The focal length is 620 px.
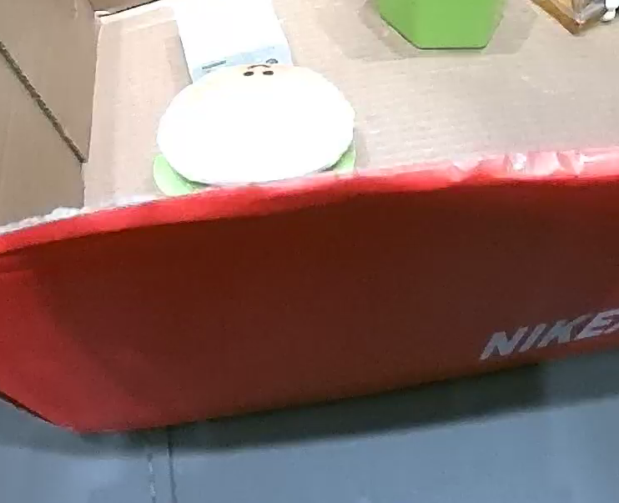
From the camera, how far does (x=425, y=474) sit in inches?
6.73

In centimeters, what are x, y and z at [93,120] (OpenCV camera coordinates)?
(-8.6, -5.6, 23.8)

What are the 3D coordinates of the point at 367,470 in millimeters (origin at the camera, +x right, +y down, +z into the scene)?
(17, 63, 173)

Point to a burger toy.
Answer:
[254, 124]

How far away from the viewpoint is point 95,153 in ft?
0.754

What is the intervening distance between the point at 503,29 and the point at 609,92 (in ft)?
0.165

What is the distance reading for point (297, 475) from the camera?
0.174 metres

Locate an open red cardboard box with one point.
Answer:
(383, 287)

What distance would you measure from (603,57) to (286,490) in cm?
21.1

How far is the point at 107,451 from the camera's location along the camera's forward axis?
0.605ft

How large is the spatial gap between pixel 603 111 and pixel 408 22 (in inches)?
3.20

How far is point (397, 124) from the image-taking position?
0.222 meters

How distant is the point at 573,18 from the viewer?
0.236 m

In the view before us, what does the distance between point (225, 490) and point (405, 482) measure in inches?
2.11

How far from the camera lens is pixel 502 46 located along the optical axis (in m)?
0.238

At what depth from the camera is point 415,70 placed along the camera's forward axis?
0.767ft
